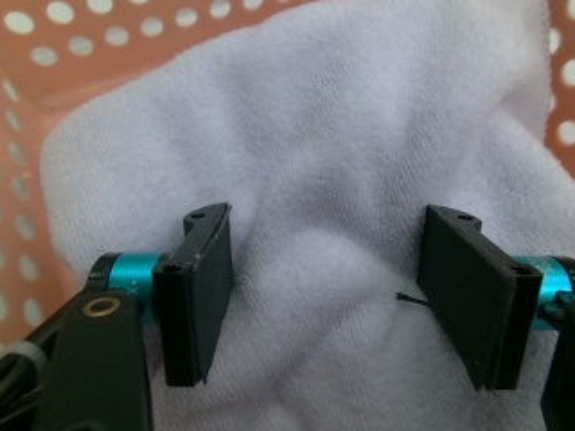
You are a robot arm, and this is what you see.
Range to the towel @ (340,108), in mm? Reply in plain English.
It's 119 mm away.
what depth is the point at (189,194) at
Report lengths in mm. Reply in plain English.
Approximately 107 mm.
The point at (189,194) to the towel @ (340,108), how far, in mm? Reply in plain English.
~52 mm
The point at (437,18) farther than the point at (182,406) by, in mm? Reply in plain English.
My estimate is 22 mm.
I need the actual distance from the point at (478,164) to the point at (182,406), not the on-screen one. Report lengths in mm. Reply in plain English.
The distance is about 98 mm.
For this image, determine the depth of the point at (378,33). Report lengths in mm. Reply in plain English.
122 mm from the camera.
